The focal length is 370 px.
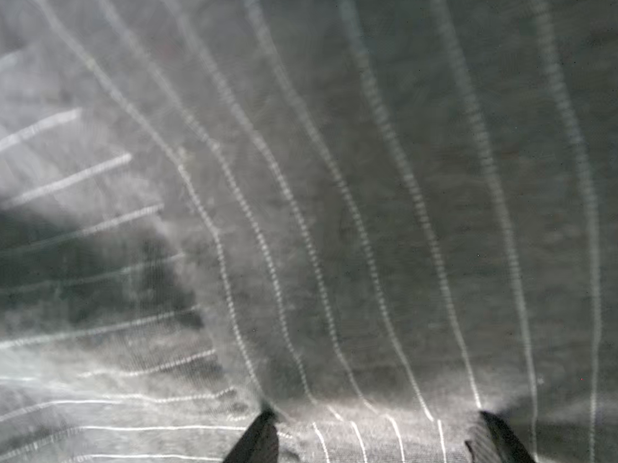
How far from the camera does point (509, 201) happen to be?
58 millimetres

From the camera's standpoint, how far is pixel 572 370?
0.225ft

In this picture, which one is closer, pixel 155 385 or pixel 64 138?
pixel 64 138

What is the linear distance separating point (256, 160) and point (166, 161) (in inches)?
0.63

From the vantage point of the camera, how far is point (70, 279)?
8.9 cm

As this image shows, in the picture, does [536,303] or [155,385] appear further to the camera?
[155,385]

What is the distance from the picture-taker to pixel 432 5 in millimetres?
48

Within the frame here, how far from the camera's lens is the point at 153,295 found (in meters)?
0.089

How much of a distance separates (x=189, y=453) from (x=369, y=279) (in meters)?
0.080

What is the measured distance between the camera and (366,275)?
7.5 cm

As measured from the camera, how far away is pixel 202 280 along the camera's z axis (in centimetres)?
8.5

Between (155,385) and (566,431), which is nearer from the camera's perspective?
(566,431)

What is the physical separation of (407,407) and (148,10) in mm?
86

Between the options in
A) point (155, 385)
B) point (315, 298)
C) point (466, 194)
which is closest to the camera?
point (466, 194)

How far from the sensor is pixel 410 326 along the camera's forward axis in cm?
7.6

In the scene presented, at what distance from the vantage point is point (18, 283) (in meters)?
0.091

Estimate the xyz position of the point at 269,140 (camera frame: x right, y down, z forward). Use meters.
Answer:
(-0.006, -0.014, 0.065)

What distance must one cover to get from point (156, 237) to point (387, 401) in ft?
0.199

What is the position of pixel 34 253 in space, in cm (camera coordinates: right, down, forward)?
(-5.5, 0.4, 8.7)

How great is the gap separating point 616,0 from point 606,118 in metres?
0.014

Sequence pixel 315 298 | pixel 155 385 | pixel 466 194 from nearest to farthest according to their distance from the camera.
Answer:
pixel 466 194 < pixel 315 298 < pixel 155 385

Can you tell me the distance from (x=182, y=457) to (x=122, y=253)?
67 millimetres

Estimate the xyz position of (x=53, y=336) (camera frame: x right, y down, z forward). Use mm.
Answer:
(-56, 22, 94)
